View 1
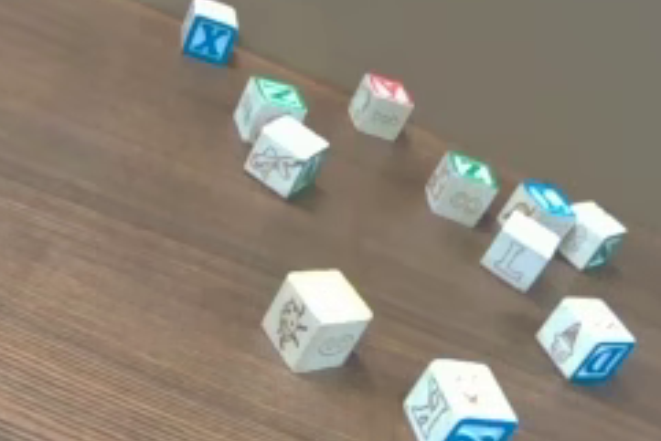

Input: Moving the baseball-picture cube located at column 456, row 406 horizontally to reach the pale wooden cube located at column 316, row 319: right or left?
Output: left
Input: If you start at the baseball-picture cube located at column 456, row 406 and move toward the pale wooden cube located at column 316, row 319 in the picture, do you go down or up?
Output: up
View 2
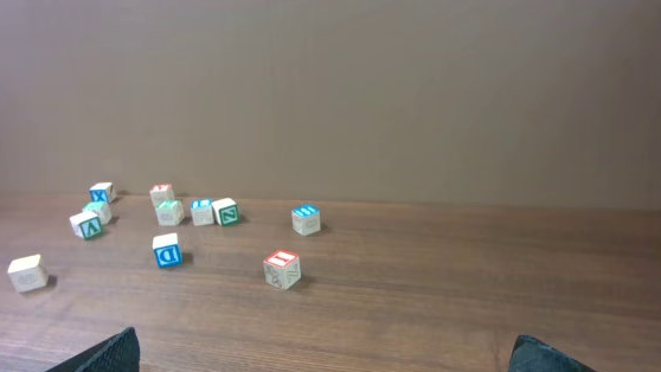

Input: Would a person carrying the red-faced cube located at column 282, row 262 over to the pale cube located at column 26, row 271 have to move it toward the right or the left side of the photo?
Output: left
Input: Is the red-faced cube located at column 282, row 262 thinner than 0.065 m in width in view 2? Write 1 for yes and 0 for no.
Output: 1
